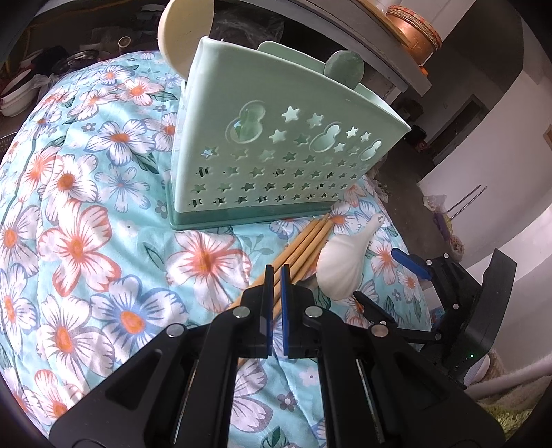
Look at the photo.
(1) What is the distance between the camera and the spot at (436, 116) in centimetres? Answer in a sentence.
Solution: I'd estimate 317.4 centimeters.
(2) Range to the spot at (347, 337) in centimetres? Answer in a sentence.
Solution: The spot at (347, 337) sits about 6.0 centimeters away.
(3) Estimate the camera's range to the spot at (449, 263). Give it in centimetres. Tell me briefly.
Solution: 18.0 centimeters from the camera.
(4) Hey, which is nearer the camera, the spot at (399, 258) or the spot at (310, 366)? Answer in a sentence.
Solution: The spot at (310, 366) sits closer.
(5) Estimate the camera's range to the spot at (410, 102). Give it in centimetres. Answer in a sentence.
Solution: The spot at (410, 102) sits about 339.6 centimeters away.
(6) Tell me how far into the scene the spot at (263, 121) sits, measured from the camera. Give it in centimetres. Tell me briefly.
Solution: About 10.4 centimeters.
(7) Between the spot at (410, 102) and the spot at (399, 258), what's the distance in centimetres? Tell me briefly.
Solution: About 490.9 centimeters, straight-line.
